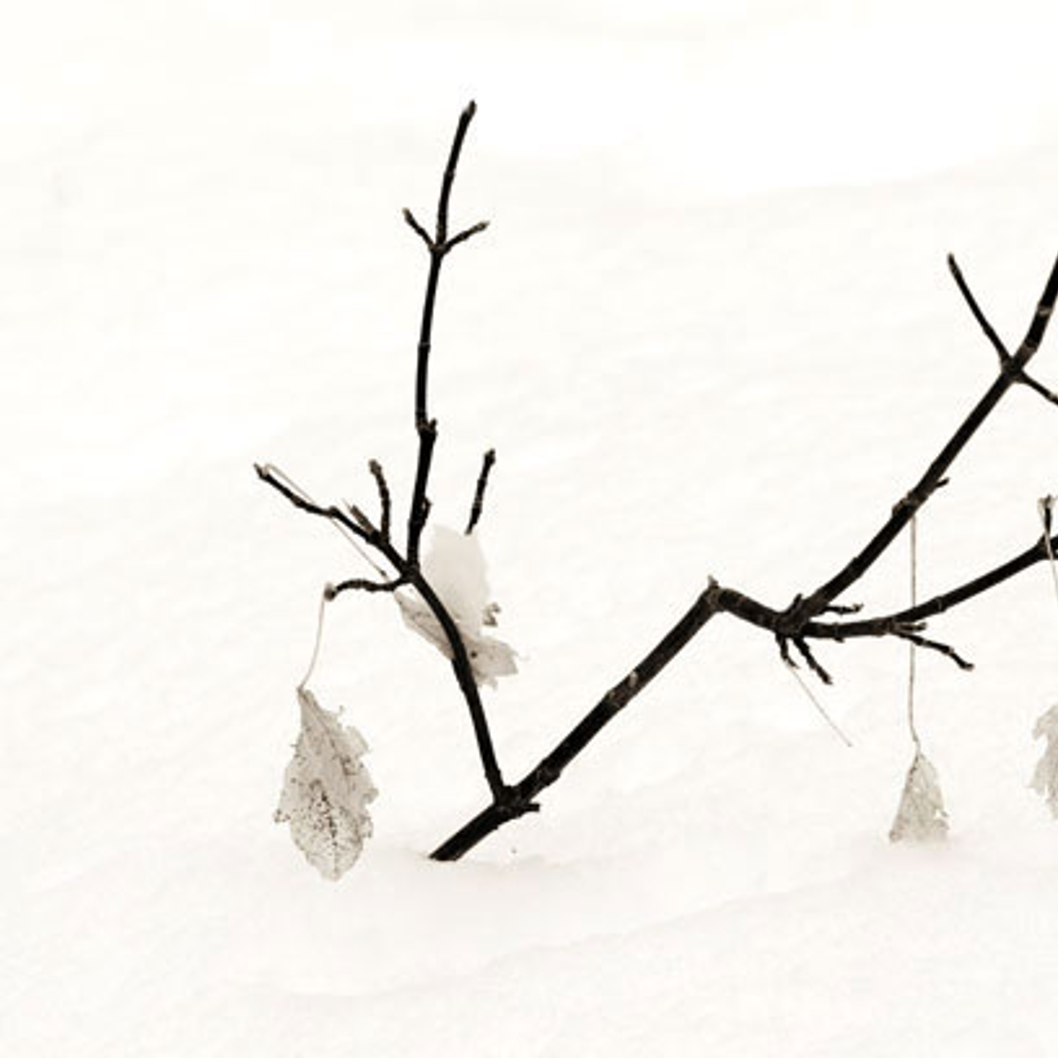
Q: width of the hanging leaf near [328, 789]? No need to be exact.
A: 34mm.
Q: Report the longest visible dimension of the hanging leaf near [328, 789]. No need to be exact.
A: 72mm.
Q: Check the length of the dark tree branch near [423, 348]. No need to be exact.
A: 163mm.
Q: What's the z-distance of the hanging leaf near [328, 789] from the camera? No need to be exact.
A: 1020mm.
Q: How far does the camera sit from the dark tree branch near [423, 348]? No need to be exact.
A: 982mm.
